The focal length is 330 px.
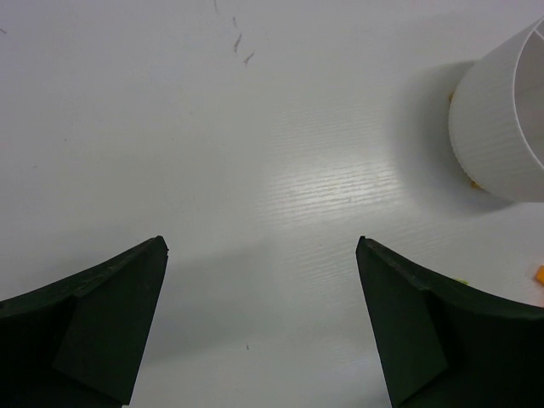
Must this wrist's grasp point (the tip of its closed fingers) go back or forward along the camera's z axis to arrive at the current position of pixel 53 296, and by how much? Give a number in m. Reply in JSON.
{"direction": "back", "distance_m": 0.065}

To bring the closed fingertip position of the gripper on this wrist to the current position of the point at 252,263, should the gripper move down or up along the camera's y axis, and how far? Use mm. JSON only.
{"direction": "down", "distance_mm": 33}

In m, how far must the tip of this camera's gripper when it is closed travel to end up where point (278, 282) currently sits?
0.16

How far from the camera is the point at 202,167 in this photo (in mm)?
294

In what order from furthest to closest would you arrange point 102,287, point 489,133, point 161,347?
point 161,347, point 489,133, point 102,287

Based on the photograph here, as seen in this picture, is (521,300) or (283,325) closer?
(283,325)

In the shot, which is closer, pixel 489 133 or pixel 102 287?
pixel 102 287

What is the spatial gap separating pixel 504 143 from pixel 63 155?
1.161 feet

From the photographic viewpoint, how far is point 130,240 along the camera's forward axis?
28.4 cm

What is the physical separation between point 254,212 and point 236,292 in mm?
72

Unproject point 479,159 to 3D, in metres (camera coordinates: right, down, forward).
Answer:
(0.173, -0.038, 0.279)

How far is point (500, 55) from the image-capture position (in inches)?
9.93

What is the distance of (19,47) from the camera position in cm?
28.0

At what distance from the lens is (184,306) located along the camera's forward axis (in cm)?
28.7

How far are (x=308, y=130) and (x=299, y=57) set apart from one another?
0.07m

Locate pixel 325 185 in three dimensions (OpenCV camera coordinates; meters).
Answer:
(0.047, -0.017, 0.308)

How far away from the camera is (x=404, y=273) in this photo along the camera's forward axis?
0.10 metres

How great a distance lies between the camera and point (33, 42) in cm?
28.2

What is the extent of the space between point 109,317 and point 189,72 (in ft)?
0.82

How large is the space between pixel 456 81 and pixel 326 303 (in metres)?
0.25

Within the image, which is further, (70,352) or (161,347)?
(161,347)

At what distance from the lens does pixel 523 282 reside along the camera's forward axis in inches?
12.92

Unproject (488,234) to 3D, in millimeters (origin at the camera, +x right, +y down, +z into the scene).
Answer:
(210, 29, 326)

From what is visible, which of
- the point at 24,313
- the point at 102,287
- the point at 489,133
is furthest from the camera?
the point at 489,133

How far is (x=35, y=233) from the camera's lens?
10.83 inches

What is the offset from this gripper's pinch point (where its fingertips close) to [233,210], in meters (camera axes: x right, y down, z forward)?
(-0.030, -0.013, 0.147)

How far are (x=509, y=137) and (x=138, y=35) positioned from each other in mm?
314
